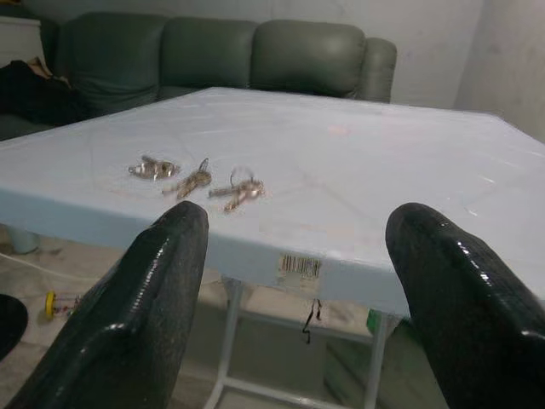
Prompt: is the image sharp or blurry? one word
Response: Blurry

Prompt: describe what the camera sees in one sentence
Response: Two black gripper fingers point toward a white table with a few bunches of keys on it, with a green sofa against the wall behind.

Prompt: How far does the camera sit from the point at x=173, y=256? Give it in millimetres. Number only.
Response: 71

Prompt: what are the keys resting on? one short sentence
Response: The keys are on top of the white table.

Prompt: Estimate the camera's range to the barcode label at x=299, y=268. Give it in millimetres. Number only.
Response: 253

